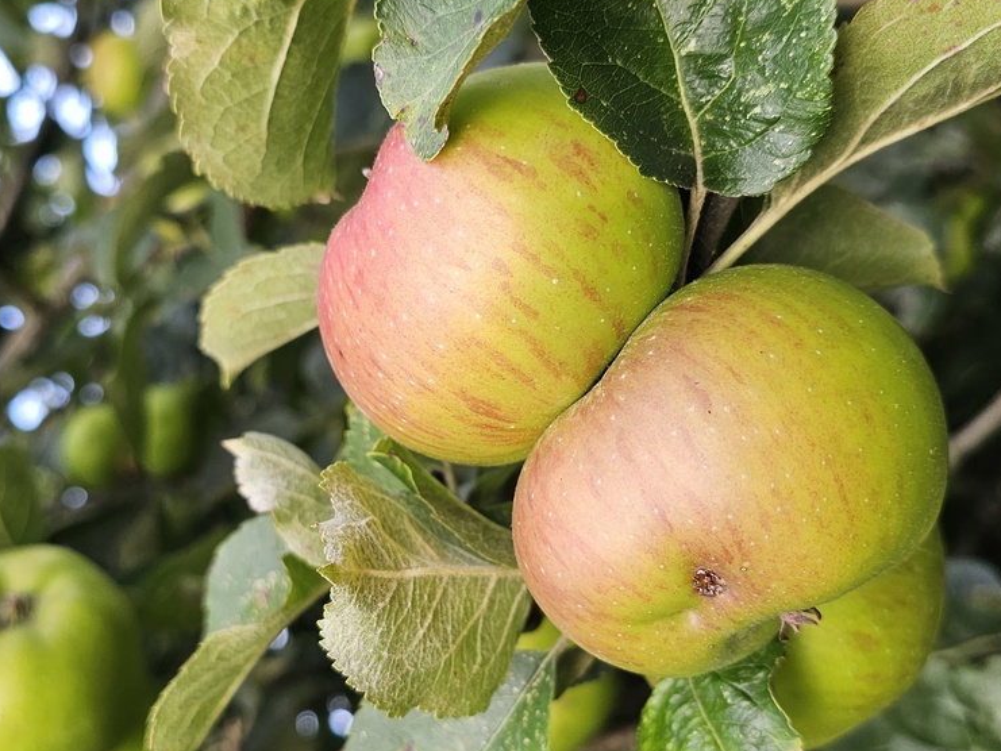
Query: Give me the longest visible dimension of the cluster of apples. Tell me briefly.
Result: 5.2 inches or so.
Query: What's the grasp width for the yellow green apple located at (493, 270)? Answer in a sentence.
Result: I'd estimate 2.6 inches.
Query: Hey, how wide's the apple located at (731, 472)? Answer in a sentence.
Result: I'd estimate 3.2 inches.
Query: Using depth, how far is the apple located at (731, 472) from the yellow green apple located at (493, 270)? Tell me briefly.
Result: 2.1 inches or so.
